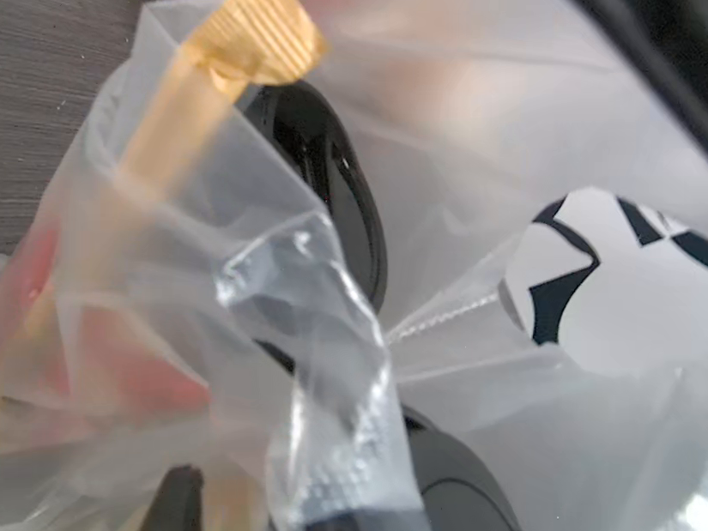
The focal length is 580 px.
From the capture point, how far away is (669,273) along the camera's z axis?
0.70 m

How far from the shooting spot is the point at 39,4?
309 mm

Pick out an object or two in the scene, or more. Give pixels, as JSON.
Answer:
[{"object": "brown paper-wrapped stick", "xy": [175, 110]}]

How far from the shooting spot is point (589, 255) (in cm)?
74.0

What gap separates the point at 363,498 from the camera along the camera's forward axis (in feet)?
0.28

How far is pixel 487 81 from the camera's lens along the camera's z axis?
15.9 cm
